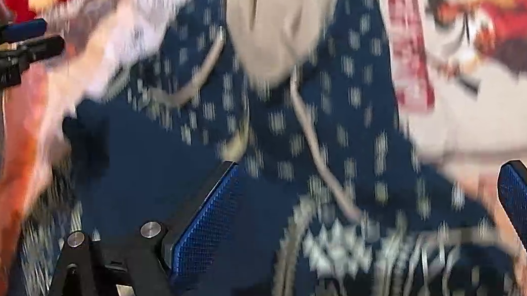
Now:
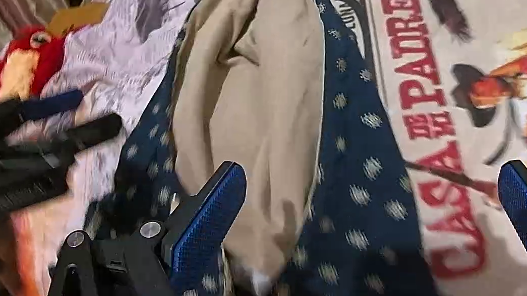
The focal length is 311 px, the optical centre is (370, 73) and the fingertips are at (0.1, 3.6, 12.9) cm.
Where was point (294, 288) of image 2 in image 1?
[304, 80]
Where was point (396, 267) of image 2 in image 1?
[371, 86]
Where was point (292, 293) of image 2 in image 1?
[302, 81]
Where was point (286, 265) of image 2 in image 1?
[302, 62]
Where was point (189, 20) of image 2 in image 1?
out of view
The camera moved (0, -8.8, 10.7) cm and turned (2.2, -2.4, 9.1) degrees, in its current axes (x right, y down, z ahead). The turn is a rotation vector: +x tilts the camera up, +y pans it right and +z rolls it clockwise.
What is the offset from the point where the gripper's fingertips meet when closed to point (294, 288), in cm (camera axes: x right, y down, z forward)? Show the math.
In image 1: (304, 80)
Lens distortion: too large to triangulate
Depth by eye ≈ 12.6 cm
Right of the camera ≈ -3.9 cm
Down from the camera ≈ 10.9 cm
Offset = (right, down, depth) - fingertips = (-3.9, 10.9, 12.6) - (0.1, 3.6, 12.9) = (-4.0, 7.3, -0.3) cm
If I closed now, would that point be between the fingertips? no
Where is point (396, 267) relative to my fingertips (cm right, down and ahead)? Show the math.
In image 1: (371, 86)
Lens distortion: too large to triangulate
Depth by eye ≈ 14.3 cm
Right of the camera ≈ 1.4 cm
Down from the camera ≈ 10.4 cm
Offset = (right, down, depth) - fingertips = (1.4, 10.4, 14.3) - (0.1, 3.6, 12.9) = (1.3, 6.8, 1.4) cm
If I closed now, would that point be between the fingertips? no
